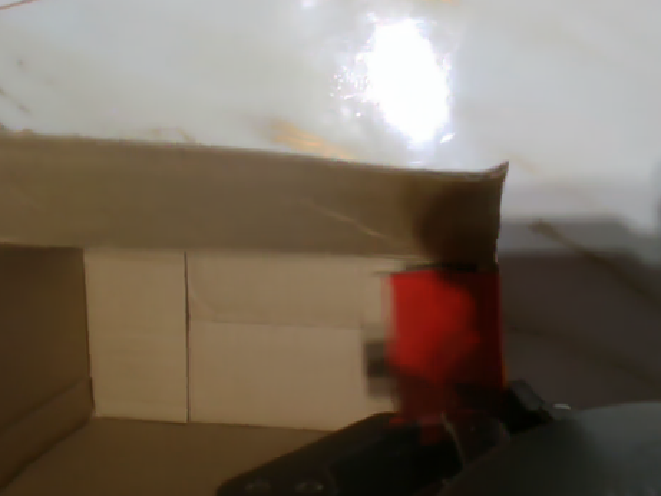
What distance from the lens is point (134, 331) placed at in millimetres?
372

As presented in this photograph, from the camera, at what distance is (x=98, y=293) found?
1.221ft

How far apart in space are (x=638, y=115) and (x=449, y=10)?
0.366 feet

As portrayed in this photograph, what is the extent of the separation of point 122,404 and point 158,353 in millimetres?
37

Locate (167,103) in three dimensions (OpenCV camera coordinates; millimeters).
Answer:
(-87, -77, 357)

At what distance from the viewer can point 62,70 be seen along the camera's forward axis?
0.363m

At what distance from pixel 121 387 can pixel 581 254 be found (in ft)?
0.866

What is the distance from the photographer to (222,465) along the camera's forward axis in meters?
0.314

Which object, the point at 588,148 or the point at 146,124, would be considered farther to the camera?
the point at 146,124

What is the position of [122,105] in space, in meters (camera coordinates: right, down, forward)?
(-0.112, -0.077, 0.361)

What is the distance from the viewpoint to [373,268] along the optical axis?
347mm

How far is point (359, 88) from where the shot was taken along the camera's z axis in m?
0.342

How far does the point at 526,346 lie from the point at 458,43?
0.545 feet

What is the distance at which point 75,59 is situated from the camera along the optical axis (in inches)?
14.20

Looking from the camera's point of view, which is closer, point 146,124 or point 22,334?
point 22,334

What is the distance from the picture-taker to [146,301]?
1.210 ft

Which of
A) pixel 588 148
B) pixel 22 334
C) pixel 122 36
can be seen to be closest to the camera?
pixel 22 334

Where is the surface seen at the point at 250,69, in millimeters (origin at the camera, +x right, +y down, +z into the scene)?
(-42, -95, 349)

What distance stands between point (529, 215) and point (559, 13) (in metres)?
0.104

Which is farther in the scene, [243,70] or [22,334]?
[243,70]

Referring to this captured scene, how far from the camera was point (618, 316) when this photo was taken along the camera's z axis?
34.0 centimetres

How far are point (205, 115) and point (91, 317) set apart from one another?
130 mm

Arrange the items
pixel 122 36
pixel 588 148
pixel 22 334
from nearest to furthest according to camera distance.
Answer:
1. pixel 22 334
2. pixel 588 148
3. pixel 122 36
